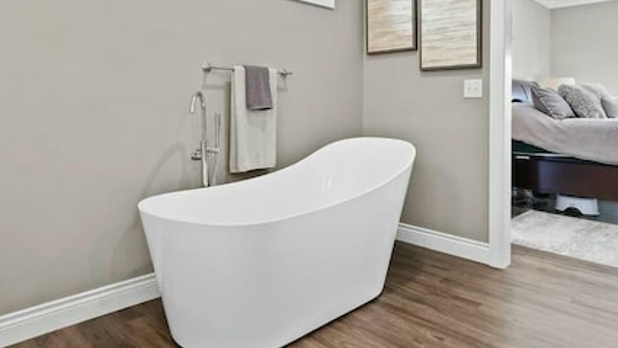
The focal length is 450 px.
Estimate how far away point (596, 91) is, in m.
5.395
